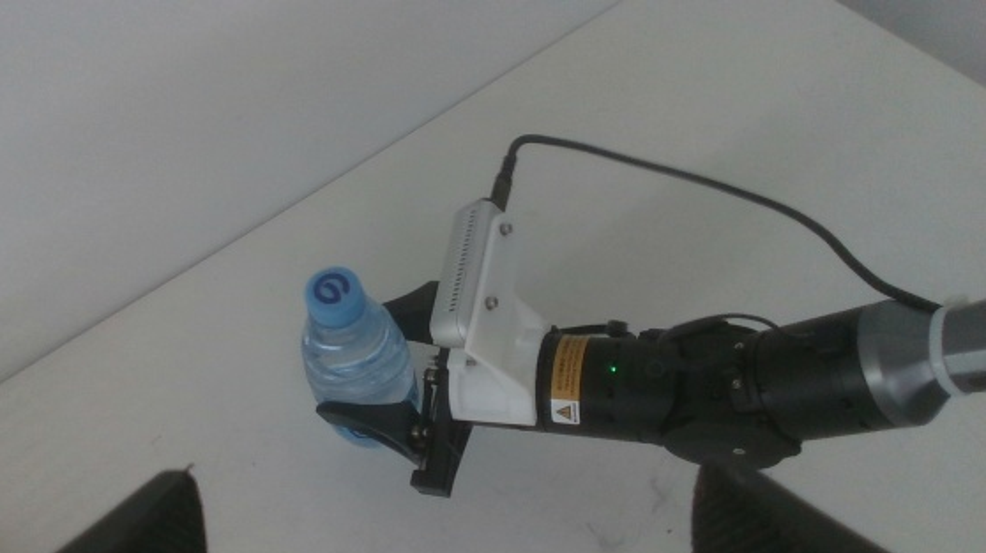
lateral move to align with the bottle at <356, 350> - Left 4.1 centimetres
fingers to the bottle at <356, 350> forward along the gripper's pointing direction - 32.3 centimetres
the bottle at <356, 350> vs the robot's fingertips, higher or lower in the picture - Higher
